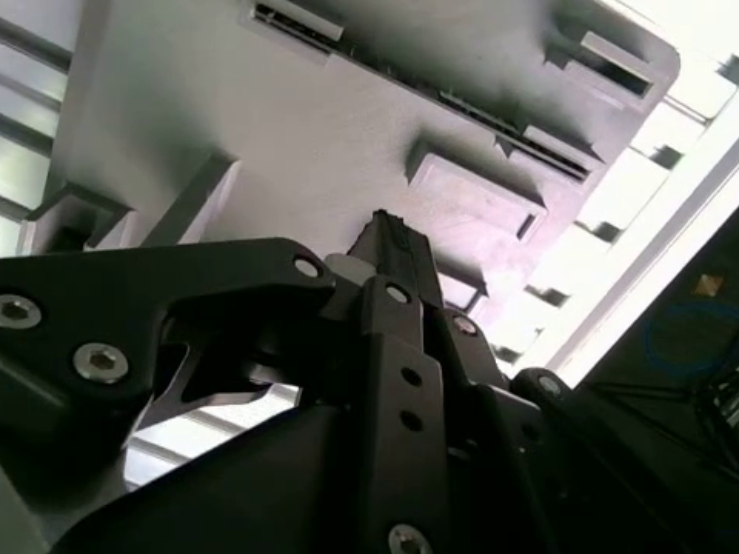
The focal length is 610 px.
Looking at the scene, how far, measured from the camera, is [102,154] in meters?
0.259

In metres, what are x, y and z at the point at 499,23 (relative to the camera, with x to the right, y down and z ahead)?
(0.048, -0.094, 0.229)

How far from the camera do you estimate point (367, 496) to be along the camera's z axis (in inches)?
2.74

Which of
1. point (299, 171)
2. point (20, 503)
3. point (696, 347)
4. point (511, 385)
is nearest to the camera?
point (20, 503)

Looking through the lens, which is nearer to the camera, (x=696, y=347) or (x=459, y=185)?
(x=459, y=185)

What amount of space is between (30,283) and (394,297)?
6.8 cm

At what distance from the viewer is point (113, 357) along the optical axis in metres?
0.076

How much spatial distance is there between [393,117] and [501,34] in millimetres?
51

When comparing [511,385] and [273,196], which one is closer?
[511,385]

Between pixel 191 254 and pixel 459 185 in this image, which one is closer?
pixel 191 254

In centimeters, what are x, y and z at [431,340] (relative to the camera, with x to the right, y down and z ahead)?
(1.3, 1.3, 12.8)

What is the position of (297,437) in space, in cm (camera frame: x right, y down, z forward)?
(-1.0, 2.2, 8.3)

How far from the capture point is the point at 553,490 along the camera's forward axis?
0.085 meters

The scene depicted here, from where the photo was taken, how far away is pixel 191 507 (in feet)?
0.216

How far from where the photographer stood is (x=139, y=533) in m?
0.060

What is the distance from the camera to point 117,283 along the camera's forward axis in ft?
0.290

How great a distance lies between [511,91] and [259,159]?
0.347 ft

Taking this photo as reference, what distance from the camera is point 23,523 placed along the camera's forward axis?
66mm

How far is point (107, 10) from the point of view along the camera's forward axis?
23.0 centimetres

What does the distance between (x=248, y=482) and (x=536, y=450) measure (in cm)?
4.5

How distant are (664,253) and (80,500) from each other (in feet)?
0.896

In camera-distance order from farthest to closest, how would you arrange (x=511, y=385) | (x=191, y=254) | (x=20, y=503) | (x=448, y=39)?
(x=448, y=39) → (x=511, y=385) → (x=191, y=254) → (x=20, y=503)

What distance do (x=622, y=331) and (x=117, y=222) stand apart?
0.243 meters
